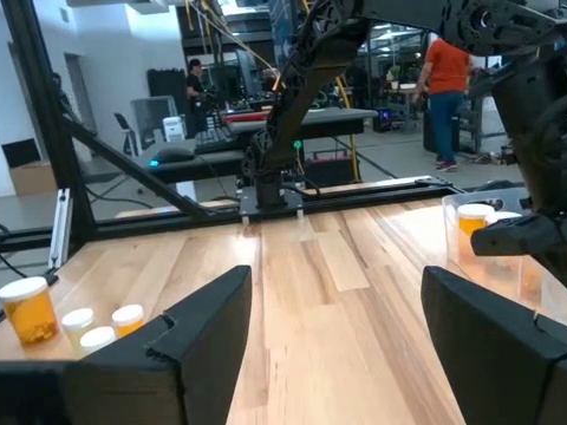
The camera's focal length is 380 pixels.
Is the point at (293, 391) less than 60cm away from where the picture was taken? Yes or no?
Yes
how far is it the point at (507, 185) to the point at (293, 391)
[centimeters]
Around 54.4cm
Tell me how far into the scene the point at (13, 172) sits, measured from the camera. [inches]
Around 168.4in
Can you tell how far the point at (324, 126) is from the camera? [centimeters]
Around 126.5cm
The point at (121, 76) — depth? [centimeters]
Around 479.2cm
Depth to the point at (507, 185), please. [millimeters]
Around 651mm
